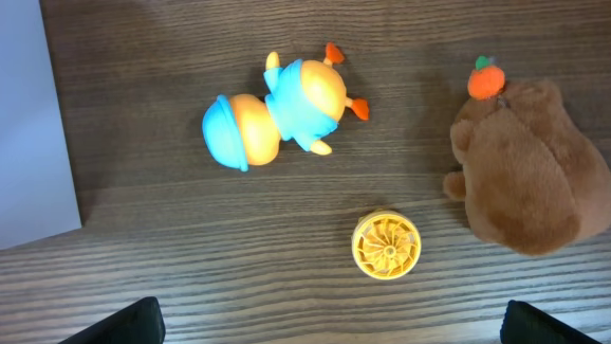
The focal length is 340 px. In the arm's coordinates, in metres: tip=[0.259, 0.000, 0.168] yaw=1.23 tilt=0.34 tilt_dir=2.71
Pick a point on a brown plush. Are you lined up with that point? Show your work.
Brown plush: at (534, 186)
Spot straight below the gripper: (328, 213)
Gap right in the image: about 0.114 m
Gap up in the image: about 0.029 m
Image right, in the arm's axes = (cos(yaw), sin(yaw)) = (cos(1.23), sin(1.23)) = (0.334, 0.942)
Image up, in the arm's axes = (-sin(yaw), cos(yaw)) = (-0.942, 0.334)
Move = gap right * image right + gap up * image up = 0.114 * (0.334, 0.942) + 0.029 * (-0.942, 0.334) = (0.011, 0.117) m
New position = tip + move = (0.259, 0.000) + (0.011, 0.117) = (0.270, 0.117) m
Distance to move = sqrt(0.011^2 + 0.117^2) = 0.118 m
Lined up (within 0.02 m)? 0.118 >= 0.02, so no
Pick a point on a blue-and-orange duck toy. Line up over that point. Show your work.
Blue-and-orange duck toy: at (247, 125)
Spot straight below the gripper: (328, 213)
Gap right in the image: about -0.054 m
Gap up in the image: about 0.065 m
Image right, in the arm's axes = (cos(yaw), sin(yaw)) = (cos(1.23), sin(1.23)) = (0.334, 0.942)
Image up, in the arm's axes = (-sin(yaw), cos(yaw)) = (-0.942, 0.334)
Move = gap right * image right + gap up * image up = -0.054 * (0.334, 0.942) + 0.065 * (-0.942, 0.334) = (-0.079, -0.029) m
New position = tip + move = (0.259, 0.000) + (-0.079, -0.029) = (0.180, -0.029) m
Distance to move = sqrt((-0.079)^2 + (-0.029)^2) = 0.084 m
Lined up before the move (within 0.02 m)? 0.084 >= 0.02, so no
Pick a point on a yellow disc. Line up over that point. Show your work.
Yellow disc: at (386, 237)
Spot straight below the gripper: (328, 213)
Gap right in the image: about 0.043 m
Gap up in the image: about -0.013 m
Image right, in the arm's axes = (cos(yaw), sin(yaw)) = (cos(1.23), sin(1.23)) = (0.334, 0.942)
Image up, in the arm's axes = (-sin(yaw), cos(yaw)) = (-0.942, 0.334)
Move = gap right * image right + gap up * image up = 0.043 * (0.334, 0.942) + (-0.013) * (-0.942, 0.334) = (0.027, 0.036) m
New position = tip + move = (0.259, 0.000) + (0.027, 0.036) = (0.286, 0.036) m
Distance to move = sqrt(0.027^2 + 0.036^2) = 0.045 m
Lined up before the move (within 0.02 m)? 0.045 >= 0.02, so no
